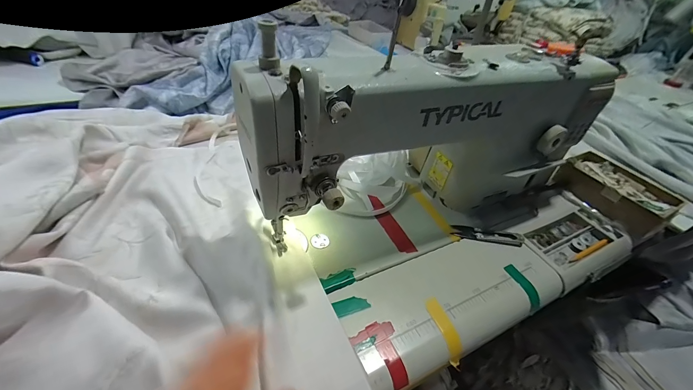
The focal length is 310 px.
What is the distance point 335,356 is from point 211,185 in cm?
30.1

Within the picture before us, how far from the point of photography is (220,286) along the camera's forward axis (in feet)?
1.089

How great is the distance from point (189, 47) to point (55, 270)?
673mm

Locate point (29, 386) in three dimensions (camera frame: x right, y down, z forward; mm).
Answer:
(-258, 155, 252)

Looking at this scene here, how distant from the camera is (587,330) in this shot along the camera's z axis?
680 millimetres

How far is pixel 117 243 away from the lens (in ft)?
1.196

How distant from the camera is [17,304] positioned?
267 mm

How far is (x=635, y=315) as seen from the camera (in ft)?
2.292

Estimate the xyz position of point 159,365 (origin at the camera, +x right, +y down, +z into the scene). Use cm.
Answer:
(-15.2, 13.9, 25.2)

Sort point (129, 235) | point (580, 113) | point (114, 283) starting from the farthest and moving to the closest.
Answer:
point (580, 113) → point (129, 235) → point (114, 283)

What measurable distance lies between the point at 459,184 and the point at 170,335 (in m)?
0.404

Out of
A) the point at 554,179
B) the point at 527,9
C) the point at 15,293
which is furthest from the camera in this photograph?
the point at 527,9

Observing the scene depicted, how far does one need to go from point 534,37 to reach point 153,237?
1611 mm

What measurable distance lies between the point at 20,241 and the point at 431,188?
19.87 inches

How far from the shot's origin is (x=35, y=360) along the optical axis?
264mm

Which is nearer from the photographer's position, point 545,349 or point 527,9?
point 545,349

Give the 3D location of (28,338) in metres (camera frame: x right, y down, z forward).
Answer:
(-0.285, 0.128, 0.277)

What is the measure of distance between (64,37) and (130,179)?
608 millimetres

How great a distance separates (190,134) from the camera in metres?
0.537

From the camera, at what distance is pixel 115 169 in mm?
420

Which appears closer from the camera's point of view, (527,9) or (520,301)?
(520,301)

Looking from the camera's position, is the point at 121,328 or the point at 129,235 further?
the point at 129,235

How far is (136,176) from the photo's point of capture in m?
0.449
